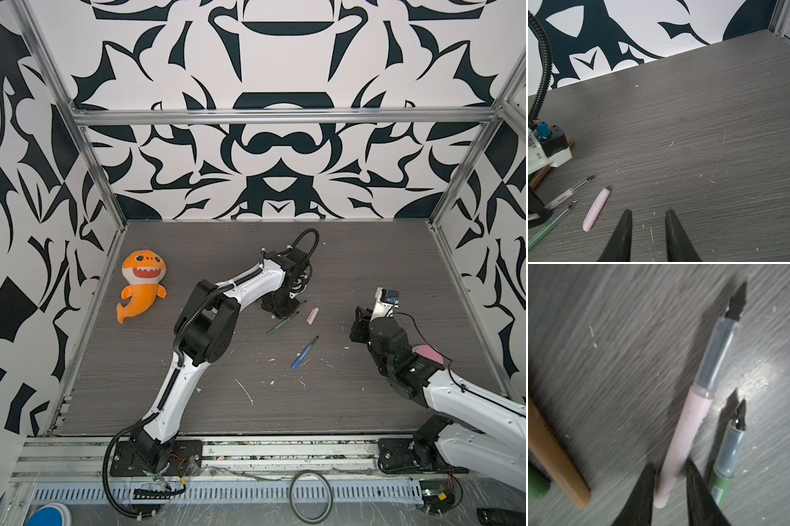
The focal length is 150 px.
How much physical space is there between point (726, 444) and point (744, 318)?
0.058 meters

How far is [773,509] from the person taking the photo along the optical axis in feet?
0.348

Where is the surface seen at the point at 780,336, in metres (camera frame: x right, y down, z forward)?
(0.055, -0.025, 0.061)

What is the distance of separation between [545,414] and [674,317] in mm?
85

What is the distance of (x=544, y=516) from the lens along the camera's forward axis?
126 mm

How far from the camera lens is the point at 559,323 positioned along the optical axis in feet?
0.221

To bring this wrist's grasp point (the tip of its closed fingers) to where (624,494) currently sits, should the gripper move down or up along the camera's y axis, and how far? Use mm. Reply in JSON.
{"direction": "down", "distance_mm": 19}

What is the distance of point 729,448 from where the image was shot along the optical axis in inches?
3.01

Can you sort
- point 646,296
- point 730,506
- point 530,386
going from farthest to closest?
point 730,506
point 530,386
point 646,296

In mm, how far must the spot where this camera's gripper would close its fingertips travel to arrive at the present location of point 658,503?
21

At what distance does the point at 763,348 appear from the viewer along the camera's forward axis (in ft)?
0.209

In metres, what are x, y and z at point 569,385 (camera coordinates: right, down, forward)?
(-0.046, -0.005, 0.079)

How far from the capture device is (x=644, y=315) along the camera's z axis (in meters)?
0.063

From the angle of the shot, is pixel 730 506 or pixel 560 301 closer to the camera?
pixel 560 301

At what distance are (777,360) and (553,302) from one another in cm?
10.4

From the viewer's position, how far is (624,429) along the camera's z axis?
8.7 centimetres

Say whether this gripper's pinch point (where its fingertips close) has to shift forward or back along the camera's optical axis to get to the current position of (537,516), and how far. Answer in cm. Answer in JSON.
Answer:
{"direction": "forward", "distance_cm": 3.1}

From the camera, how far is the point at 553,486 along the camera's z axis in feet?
0.365

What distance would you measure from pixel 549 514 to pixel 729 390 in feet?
0.523

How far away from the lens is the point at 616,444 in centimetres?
9.2

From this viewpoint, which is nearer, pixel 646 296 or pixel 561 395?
pixel 646 296

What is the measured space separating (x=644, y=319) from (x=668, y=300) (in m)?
0.012

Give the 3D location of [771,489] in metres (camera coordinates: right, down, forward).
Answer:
(0.078, 0.061, 0.099)

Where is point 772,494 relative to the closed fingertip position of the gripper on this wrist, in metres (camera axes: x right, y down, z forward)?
(0.074, 0.018, 0.005)

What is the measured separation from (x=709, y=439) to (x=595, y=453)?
7.1 cm

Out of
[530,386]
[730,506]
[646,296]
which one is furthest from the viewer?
[730,506]
